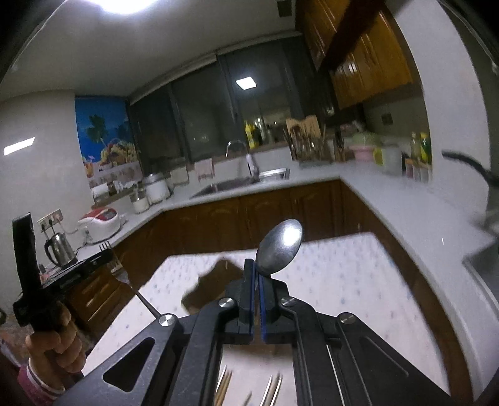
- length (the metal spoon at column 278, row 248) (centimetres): 3.8
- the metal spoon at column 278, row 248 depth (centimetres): 10.8
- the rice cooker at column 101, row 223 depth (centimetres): 97.5
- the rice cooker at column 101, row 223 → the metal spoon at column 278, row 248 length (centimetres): 133.9
